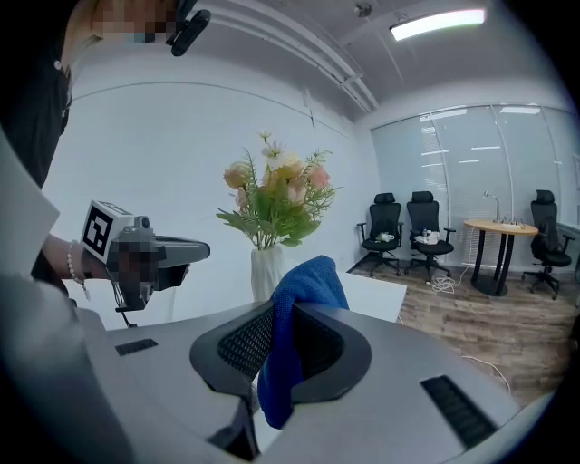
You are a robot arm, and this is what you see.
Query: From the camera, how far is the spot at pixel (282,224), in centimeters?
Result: Its depth is about 18.1 centimeters.
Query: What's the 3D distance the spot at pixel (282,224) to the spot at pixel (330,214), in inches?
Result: Best guess: 59.4 inches.
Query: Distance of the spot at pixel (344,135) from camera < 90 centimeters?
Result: nope
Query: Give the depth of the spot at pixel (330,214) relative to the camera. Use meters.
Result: 1.586 meters or so.
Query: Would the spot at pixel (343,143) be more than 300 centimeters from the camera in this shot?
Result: nope
